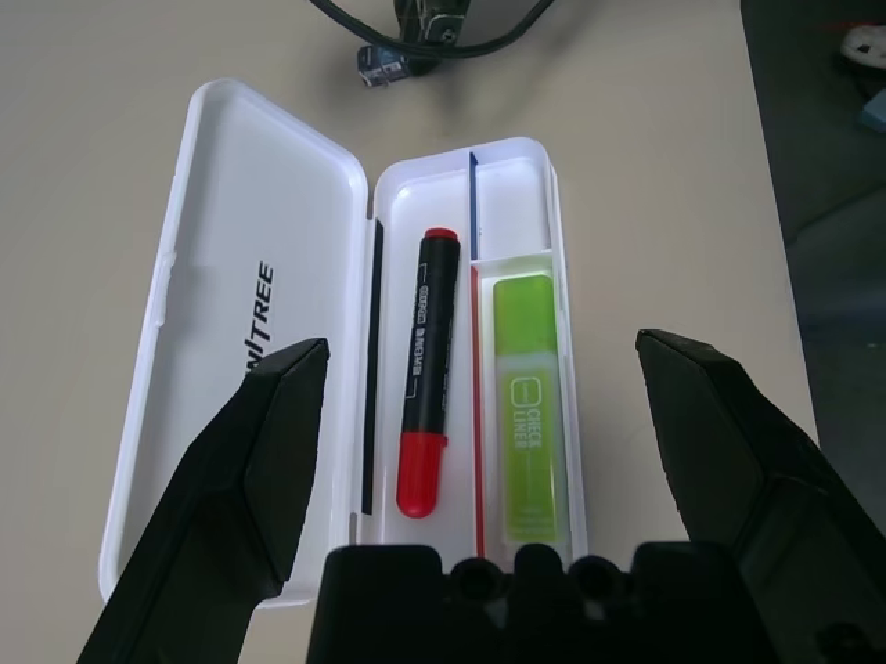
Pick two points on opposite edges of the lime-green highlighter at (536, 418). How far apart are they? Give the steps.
Real size ~ 2.6 cm
Edges: (499, 420), (561, 417)
Apparent size = sqrt((561 - 499)**2 + (420 - 417)**2) = 62 px
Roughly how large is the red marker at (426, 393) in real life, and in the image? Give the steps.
Real size ~ 12.6 cm
Edges: (417, 518), (440, 228)
Apparent size = sqrt((440 - 417)**2 + (518 - 228)**2) = 291 px
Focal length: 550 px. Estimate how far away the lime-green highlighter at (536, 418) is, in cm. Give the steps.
Depth = focal length * real size / apparent size = 550 * 2.6 / 62 = 23.1 cm
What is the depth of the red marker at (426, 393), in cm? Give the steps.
Depth = focal length * real size / apparent size = 550 * 12.6 / 291 = 23.8 cm
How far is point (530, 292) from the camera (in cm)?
24.3
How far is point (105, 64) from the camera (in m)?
0.412
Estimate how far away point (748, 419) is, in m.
0.087
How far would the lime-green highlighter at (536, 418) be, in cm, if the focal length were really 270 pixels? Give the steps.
Depth = focal length * real size / apparent size = 270 * 2.6 / 62 = 11.3 cm
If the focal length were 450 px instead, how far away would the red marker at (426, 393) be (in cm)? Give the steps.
Depth = focal length * real size / apparent size = 450 * 12.6 / 291 = 19.5 cm
